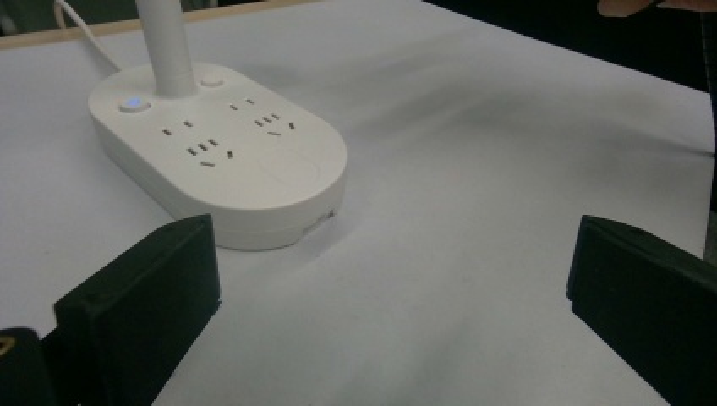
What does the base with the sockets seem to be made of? White plastic
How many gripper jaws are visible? Two
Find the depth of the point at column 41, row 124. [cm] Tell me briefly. Estimated at 24.3 cm.
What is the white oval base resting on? The white oval base is on a white table surface.
